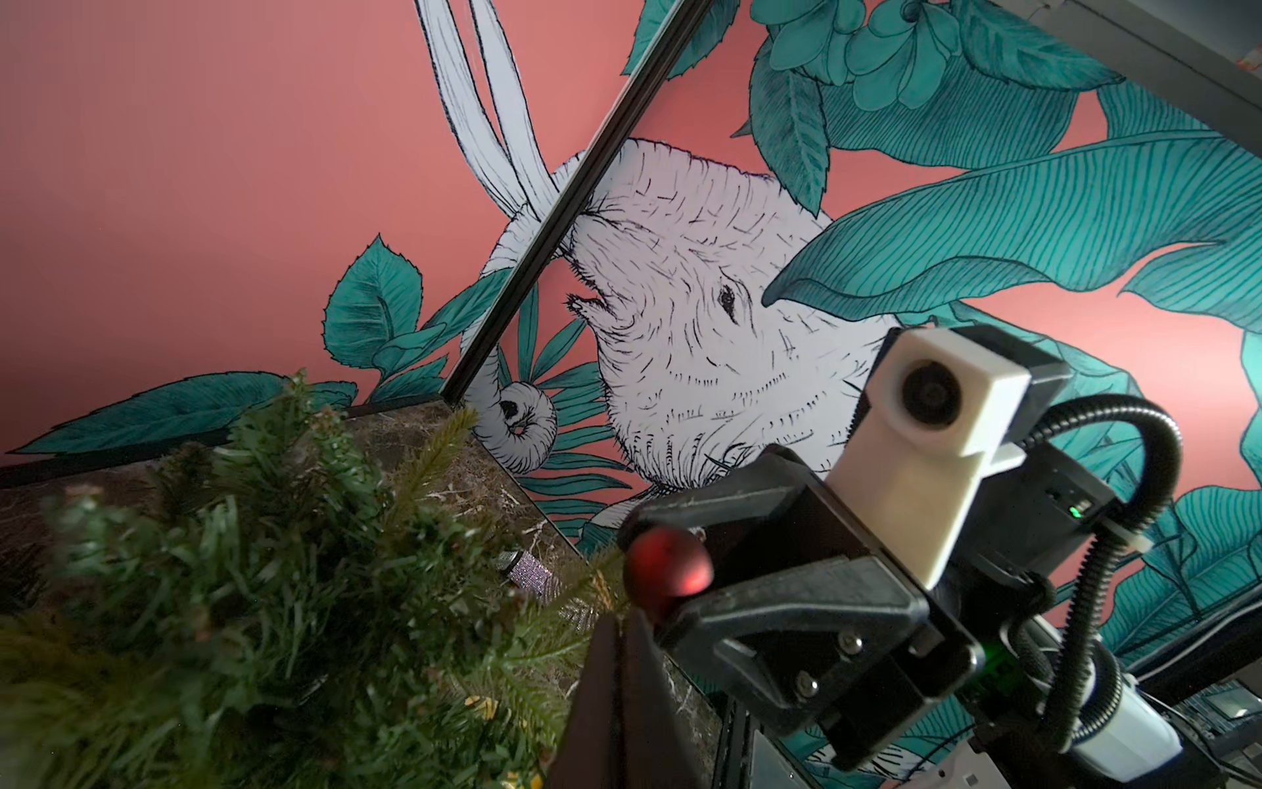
> distance from camera to the dark-red ball?
a. 12 cm b. 21 cm c. 36 cm d. 64 cm
a. 12 cm
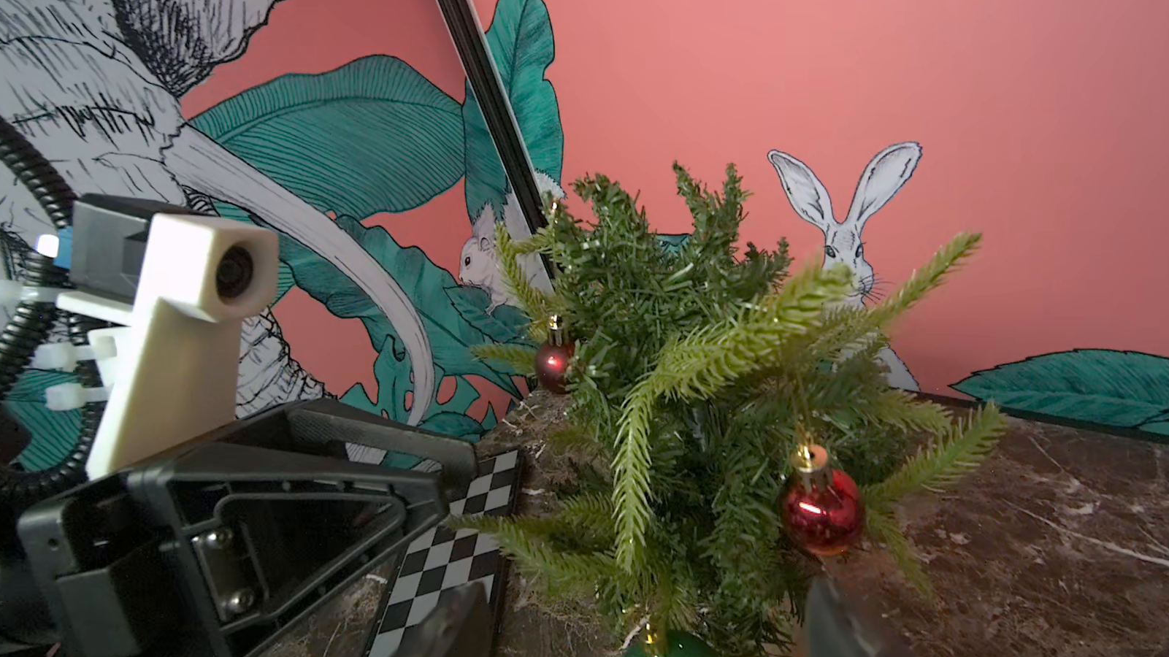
> distance from camera to the dark-red ornament near 823,504?
a. 16 cm b. 54 cm c. 29 cm d. 8 cm
a. 16 cm
